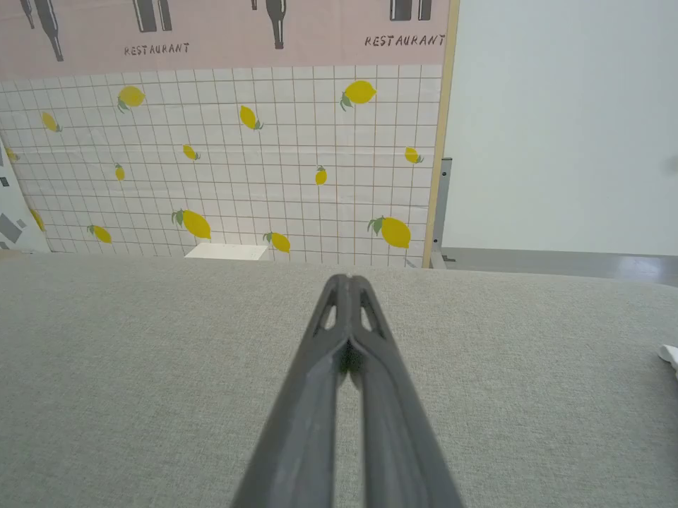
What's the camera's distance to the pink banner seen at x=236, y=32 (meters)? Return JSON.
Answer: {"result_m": 0.798}
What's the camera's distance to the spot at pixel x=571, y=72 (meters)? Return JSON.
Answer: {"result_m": 0.873}
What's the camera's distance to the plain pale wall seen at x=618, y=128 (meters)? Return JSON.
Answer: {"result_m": 0.912}
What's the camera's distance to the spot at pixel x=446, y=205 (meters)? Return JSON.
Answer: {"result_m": 1.077}
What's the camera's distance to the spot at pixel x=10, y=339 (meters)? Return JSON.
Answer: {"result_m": 0.334}
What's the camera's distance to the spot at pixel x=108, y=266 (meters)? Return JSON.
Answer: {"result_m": 0.492}
